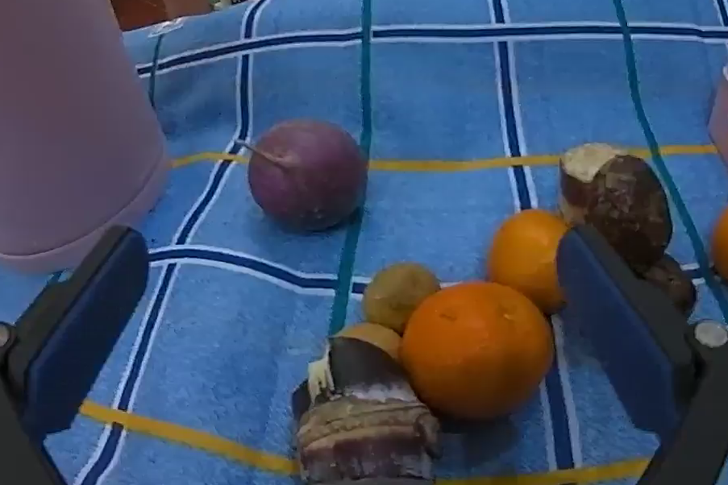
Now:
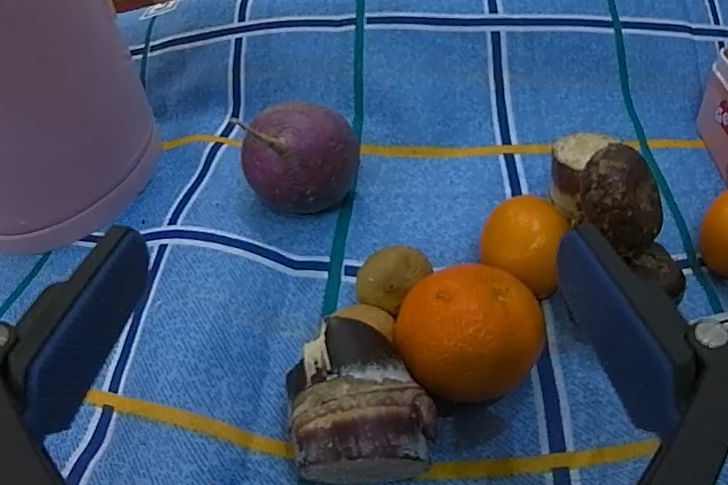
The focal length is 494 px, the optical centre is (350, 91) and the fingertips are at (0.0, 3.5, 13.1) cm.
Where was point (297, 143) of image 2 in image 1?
[303, 161]
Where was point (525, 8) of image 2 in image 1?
[532, 17]
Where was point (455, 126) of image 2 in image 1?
[465, 138]
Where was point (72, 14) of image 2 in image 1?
[76, 34]
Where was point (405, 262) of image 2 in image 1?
[413, 279]
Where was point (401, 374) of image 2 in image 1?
[405, 393]
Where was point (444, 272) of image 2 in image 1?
[451, 289]
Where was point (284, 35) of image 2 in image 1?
[292, 51]
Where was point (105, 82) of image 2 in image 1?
[112, 99]
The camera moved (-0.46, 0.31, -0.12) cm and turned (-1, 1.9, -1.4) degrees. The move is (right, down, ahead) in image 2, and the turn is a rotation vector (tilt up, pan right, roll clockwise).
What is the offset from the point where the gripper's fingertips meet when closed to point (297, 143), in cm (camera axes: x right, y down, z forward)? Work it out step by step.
In image 1: (303, 161)
Lens distortion: small
Corrected for the turn = (303, 161) rotated by (1, -1.9, 1.4) degrees = (285, 151)
Disparity in x = 285 - 297 = -12 px
Pixels from centre = 285 - 350 = -65 px
Depth = (focal length * move right - pixels from centre * move ahead) / disparity = (494 * (-0.46) - (-65) * (-0.12)) / (-12) = (-227.24 - 7.8) / (-12) = -235.04 / (-12) = 19.6 cm
Right of the camera = (x - centre x) * depth / focal length = (297 - 350) * 19.6 / 494 = -2.1 cm
Down from the camera = (y - centre y) * depth / focal length = (143 - 91) * 19.6 / 494 = 2.1 cm
Offset = (right, down, depth) - fingertips = (-2.1, 2.1, 19.6) - (0.0, 3.5, 13.1) = (-2.1, -1.4, 6.5) cm
Would the fingertips close on that exact spot? no
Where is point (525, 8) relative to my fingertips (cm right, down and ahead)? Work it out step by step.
In image 1: (532, 17)
Lens distortion: small
Corrected for the turn = (532, 17) rotated by (1, -1.9, 1.4) degrees = (516, 13)
Disparity in x = 516 - 525 = -9 px, too small to triangulate
Estimated depth: about 27.7 cm
Right of the camera: about 10.4 cm
Down from the camera: about -4.9 cm
Offset = (right, down, depth) - fingertips = (10.4, -4.9, 27.7) - (0.0, 3.5, 13.1) = (10.4, -8.4, 14.6) cm
Would the fingertips close on that exact spot? no
